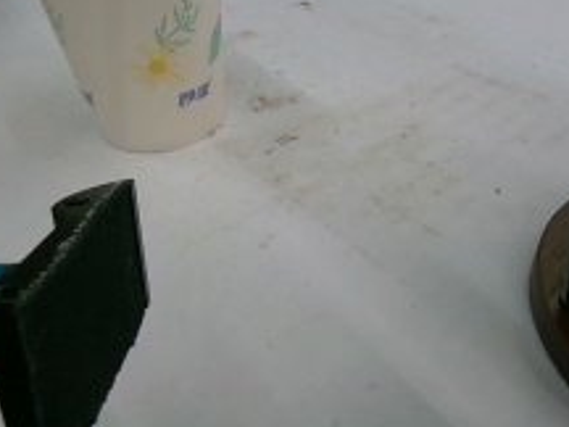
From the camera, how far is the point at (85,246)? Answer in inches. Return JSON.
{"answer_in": 3.5}
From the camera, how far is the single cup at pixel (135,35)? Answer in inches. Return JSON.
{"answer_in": 7.8}
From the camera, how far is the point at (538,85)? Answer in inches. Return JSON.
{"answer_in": 9.9}
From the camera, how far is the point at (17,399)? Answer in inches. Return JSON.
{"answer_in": 2.9}
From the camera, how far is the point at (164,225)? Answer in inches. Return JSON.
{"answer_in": 7.6}
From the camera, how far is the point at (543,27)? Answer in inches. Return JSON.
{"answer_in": 11.8}
